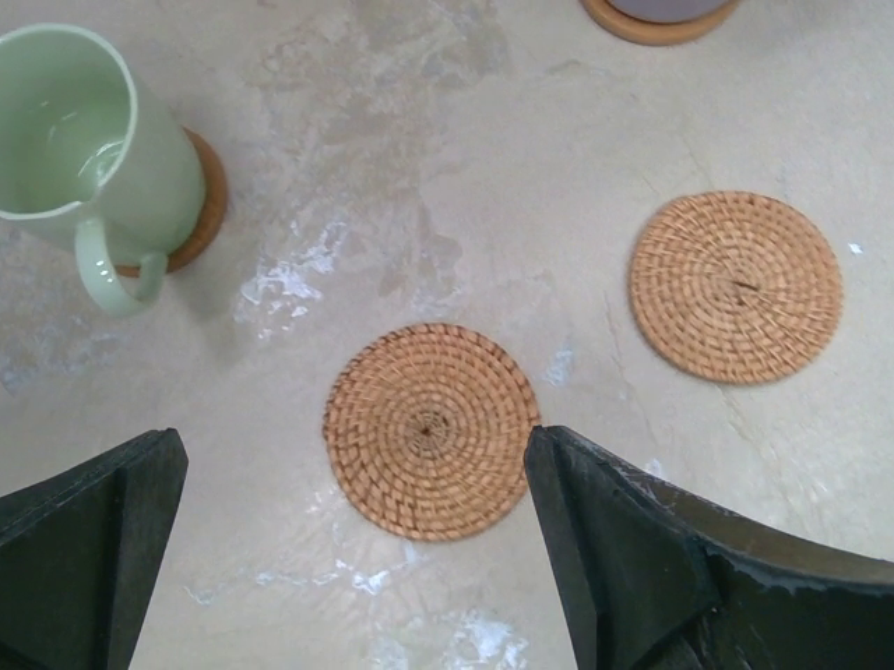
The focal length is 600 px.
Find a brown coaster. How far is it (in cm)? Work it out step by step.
Position in the image: (735, 272)
Edge pixels: (629, 287), (841, 287)
Size in the image = 841 − 629 = 212 px
Physical size ≈ 10.0 cm
Depth = focal length × physical size / size in the image = 600 × 10.0 / 212 = 28.3 cm
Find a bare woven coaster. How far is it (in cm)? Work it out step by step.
Position in the image: (430, 418)
Edge pixels: (408, 536), (450, 325)
Size in the image = √((450 − 408)² + (536 − 325)²) = 215 px
Physical size ≈ 10.6 cm
Depth = focal length × physical size / size in the image = 600 × 10.6 / 215 = 29.6 cm
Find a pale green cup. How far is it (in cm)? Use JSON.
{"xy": [69, 157], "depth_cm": 31.0}
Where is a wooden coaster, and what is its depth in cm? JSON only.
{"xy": [648, 34], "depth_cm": 31.4}
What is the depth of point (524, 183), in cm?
31.6
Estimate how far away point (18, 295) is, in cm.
34.0
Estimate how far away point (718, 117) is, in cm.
30.9
